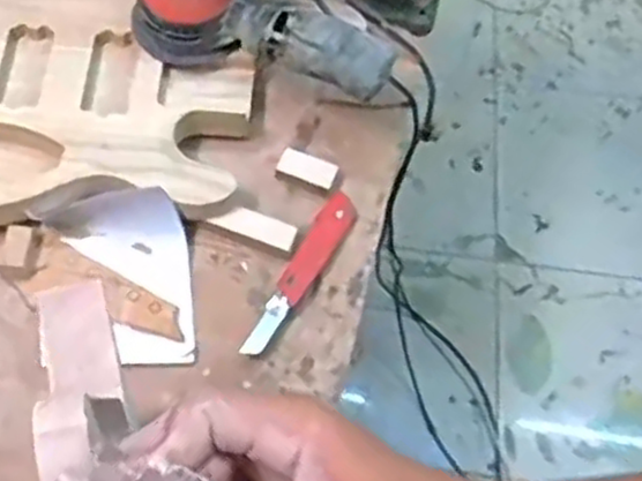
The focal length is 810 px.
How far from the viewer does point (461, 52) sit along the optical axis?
175.9 centimetres

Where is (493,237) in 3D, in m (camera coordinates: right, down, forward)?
(0.319, -0.007, 1.635)

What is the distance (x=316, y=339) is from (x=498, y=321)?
0.853 meters

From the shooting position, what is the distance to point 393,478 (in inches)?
11.60

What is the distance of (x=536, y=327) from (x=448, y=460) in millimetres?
305

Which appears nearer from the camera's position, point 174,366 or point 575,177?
point 174,366

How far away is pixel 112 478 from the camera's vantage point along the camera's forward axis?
0.269 m

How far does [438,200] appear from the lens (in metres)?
1.637

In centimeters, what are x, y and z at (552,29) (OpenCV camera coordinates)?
(47.0, -44.2, 181.1)

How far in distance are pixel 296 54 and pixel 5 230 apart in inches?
13.03

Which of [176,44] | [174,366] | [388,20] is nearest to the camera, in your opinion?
[174,366]

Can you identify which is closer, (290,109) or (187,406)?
(187,406)

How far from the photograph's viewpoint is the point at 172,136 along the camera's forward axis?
82.2 centimetres

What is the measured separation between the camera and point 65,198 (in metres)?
0.769

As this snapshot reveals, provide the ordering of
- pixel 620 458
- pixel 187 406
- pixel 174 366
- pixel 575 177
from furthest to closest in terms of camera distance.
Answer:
pixel 575 177 → pixel 620 458 → pixel 174 366 → pixel 187 406

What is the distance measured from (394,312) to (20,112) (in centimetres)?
86.8

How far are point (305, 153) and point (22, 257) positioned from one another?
0.303 m

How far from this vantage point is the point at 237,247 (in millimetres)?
801

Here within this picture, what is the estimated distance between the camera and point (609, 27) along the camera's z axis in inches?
71.58

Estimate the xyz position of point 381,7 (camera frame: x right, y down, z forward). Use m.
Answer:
(0.063, -0.257, 0.917)

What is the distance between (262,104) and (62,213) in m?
0.243

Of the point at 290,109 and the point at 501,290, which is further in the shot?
the point at 501,290

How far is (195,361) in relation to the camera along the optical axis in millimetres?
756
